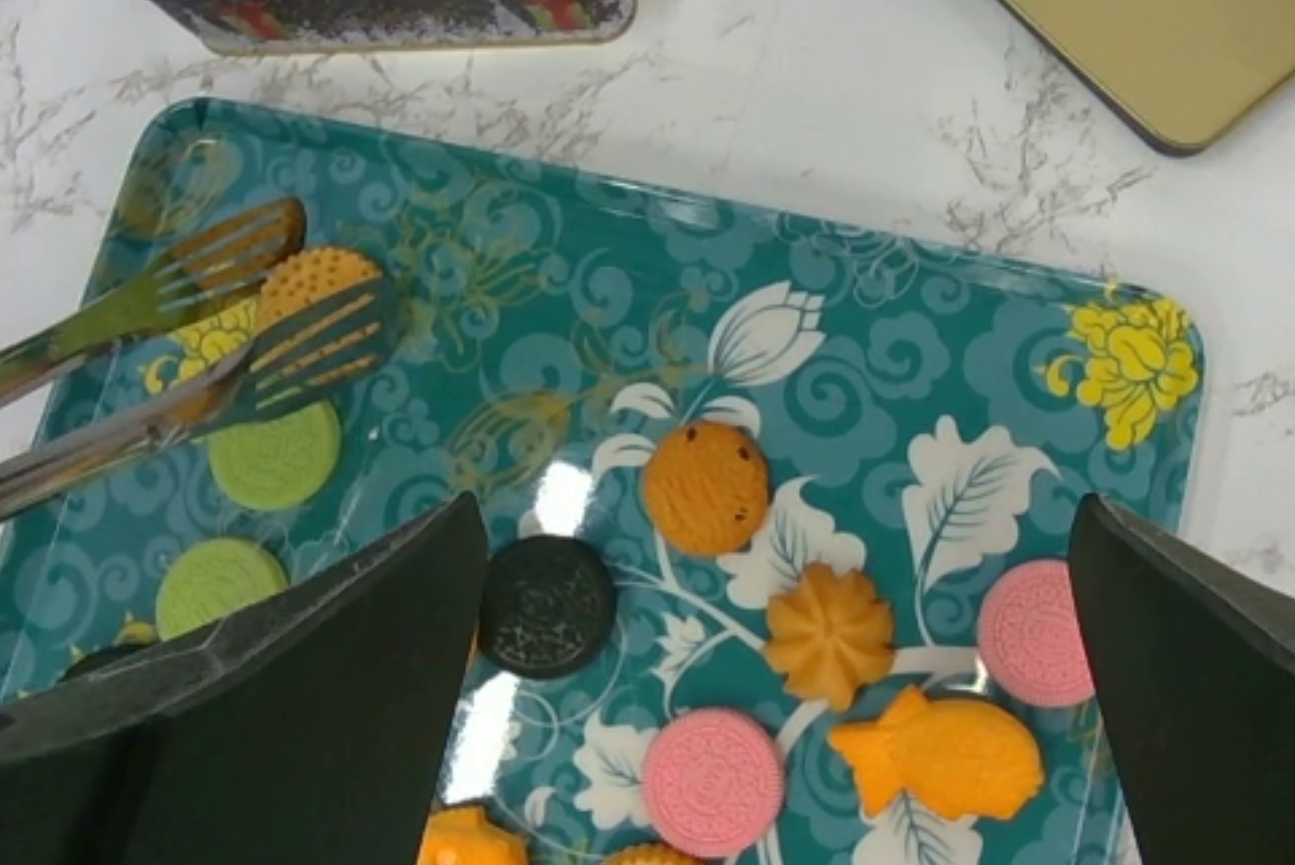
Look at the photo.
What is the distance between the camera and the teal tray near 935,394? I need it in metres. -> 0.346 m from the camera.
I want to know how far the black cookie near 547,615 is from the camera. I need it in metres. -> That's 0.331 m.
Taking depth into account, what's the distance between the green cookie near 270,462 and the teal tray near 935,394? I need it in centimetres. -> Roughly 22.5 cm.
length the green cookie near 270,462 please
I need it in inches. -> 1.8 in or so.
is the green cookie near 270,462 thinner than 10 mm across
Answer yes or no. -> no
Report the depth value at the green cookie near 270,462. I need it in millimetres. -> Depth: 354 mm.
